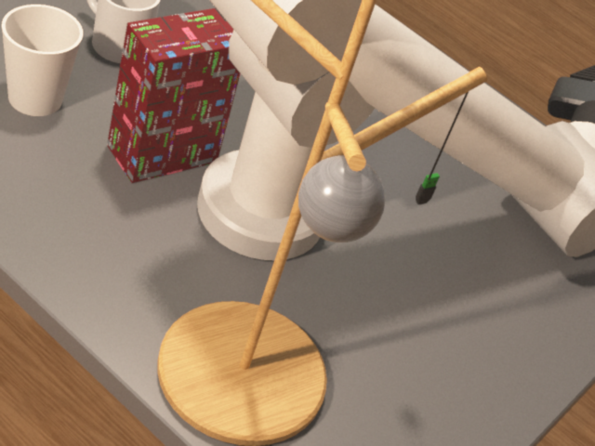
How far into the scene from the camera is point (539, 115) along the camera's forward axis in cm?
268.2

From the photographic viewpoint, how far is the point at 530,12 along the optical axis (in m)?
2.99

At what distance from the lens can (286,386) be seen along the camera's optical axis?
1.04 meters

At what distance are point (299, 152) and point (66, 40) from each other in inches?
12.00

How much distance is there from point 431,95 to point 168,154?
0.39 meters

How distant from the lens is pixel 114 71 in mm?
1308

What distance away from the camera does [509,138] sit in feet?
3.72

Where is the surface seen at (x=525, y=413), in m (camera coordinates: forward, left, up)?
(1.104, -0.218, -0.182)

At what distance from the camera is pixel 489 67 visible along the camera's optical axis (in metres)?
2.77

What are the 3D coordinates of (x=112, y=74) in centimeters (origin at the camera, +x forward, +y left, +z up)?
(130.3, 20.8, 16.7)

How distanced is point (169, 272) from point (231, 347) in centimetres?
11.2

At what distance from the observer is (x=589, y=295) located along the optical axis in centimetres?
123.9

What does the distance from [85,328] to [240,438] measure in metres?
0.18

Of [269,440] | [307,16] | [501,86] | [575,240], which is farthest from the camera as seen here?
[501,86]

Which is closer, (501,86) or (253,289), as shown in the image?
(253,289)

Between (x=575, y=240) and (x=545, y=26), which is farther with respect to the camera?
(x=545, y=26)

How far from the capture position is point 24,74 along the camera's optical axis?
1179mm

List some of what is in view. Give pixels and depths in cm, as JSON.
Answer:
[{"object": "plug", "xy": [427, 190], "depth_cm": 97.9}, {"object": "ball", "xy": [341, 200], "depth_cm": 72.5}]
